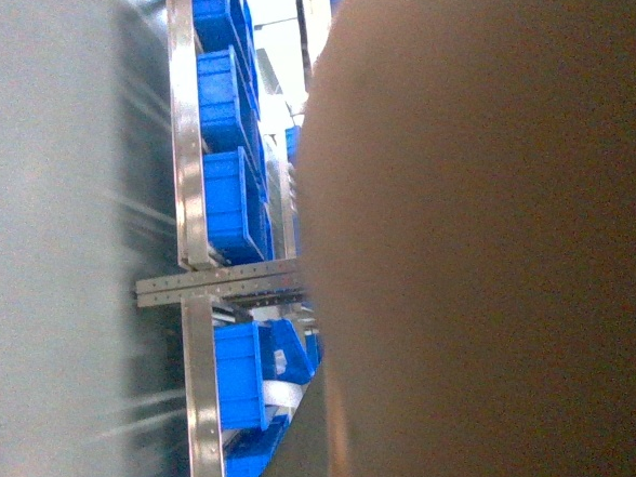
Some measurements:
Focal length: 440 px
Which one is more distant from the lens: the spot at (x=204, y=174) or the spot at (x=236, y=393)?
From the camera's viewpoint, the farther of the spot at (x=204, y=174) and the spot at (x=236, y=393) is the spot at (x=204, y=174).
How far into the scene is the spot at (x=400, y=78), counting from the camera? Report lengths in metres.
Along the camera's viewing axis, the spot at (x=400, y=78) is 0.061 m out.
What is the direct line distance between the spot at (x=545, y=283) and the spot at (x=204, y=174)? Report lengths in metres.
In the real scene, the spot at (x=545, y=283) and the spot at (x=204, y=174) are separated by 1.699 m, point to point.
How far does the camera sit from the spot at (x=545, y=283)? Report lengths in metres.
Seen from the camera, the spot at (x=545, y=283) lies at a depth of 0.049 m.
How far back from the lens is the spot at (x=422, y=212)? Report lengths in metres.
From the lens, the spot at (x=422, y=212) is about 0.057 m away.
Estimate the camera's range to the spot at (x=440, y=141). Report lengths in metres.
From the viewpoint of this photo, the spot at (x=440, y=141) is 0.056 m away.
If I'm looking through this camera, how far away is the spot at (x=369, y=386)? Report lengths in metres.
The spot at (x=369, y=386) appears at a camera distance of 0.066 m.
